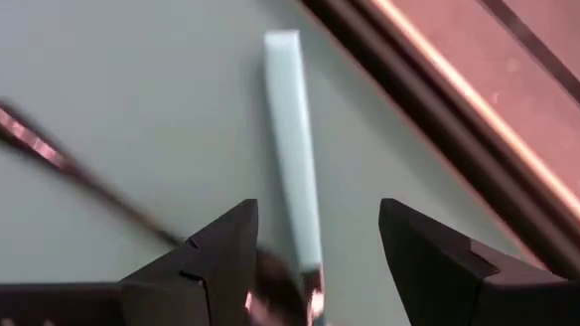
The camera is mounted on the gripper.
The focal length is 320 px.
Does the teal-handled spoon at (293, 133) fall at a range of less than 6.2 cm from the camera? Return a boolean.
False
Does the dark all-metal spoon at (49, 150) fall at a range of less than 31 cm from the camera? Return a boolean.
True
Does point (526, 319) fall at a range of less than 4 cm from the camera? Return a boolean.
False
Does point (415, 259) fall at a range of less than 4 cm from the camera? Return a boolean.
False
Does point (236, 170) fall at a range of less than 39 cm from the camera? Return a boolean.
True
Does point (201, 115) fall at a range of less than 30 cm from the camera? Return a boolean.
True
